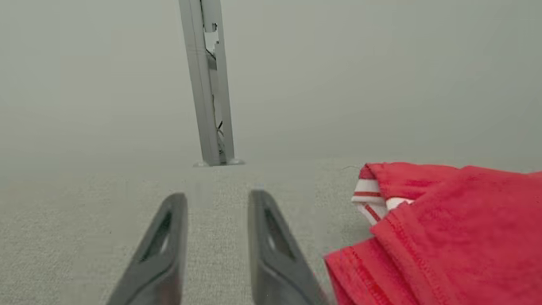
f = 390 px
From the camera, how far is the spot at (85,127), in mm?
About 734 mm.
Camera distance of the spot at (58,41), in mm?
About 675 mm.
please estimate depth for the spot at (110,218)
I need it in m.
About 0.36 m.
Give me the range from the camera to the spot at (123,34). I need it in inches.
About 27 in.
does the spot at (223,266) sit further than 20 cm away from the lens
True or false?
True.
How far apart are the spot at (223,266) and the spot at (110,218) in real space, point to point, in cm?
About 14 cm.
